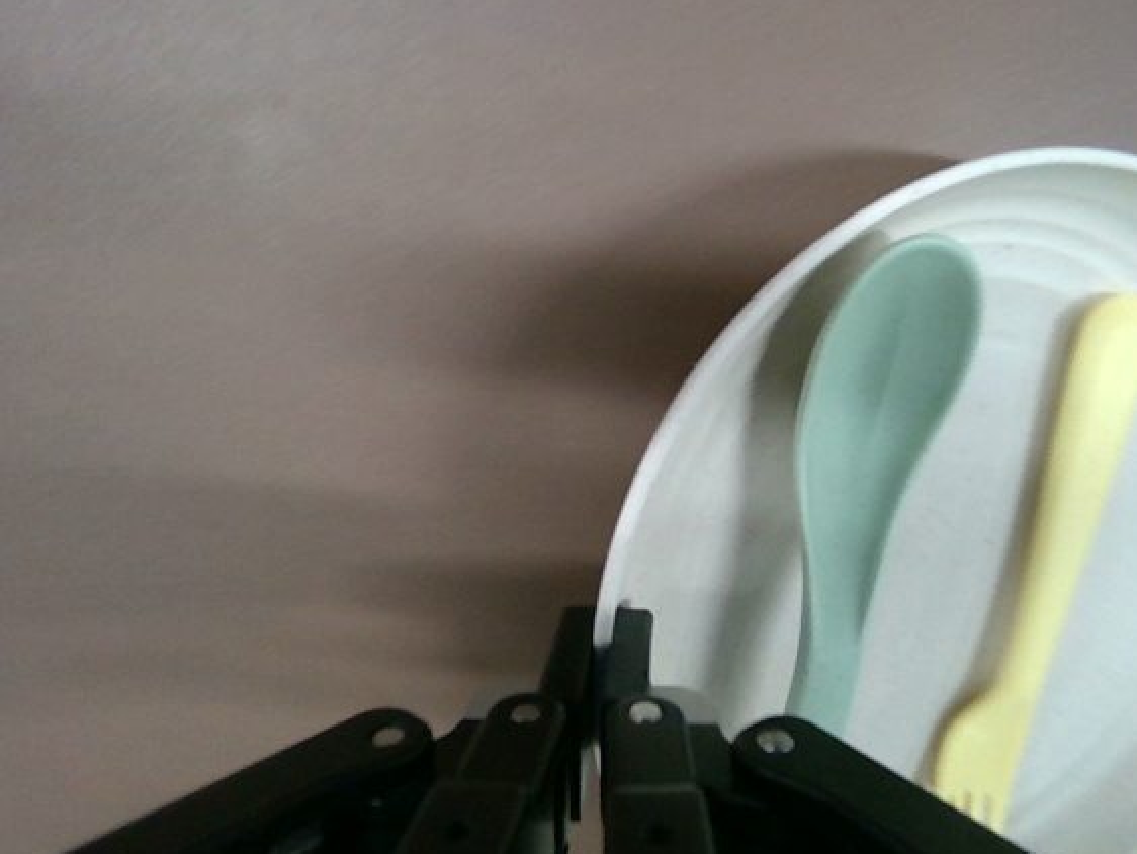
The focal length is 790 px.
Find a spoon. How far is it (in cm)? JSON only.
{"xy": [893, 351], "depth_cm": 15.5}
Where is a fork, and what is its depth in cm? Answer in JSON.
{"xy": [1107, 365], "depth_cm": 17.6}
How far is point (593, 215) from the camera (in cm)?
17.5
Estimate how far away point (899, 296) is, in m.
0.152
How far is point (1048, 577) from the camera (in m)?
0.191
